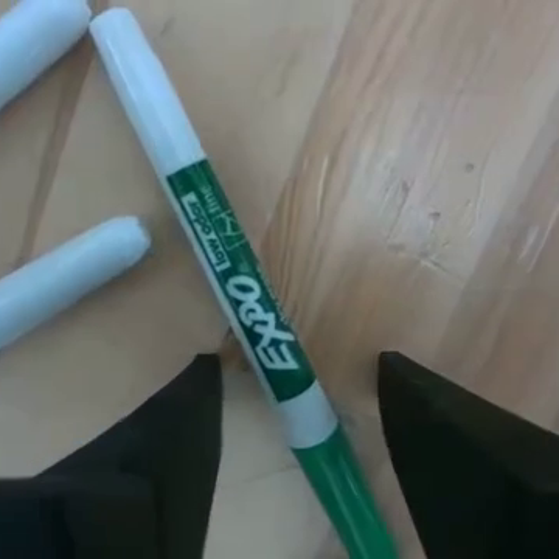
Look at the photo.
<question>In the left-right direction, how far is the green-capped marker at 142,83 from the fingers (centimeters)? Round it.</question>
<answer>Left by 3 centimetres</answer>
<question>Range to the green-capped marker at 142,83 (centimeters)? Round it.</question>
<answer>8 centimetres</answer>
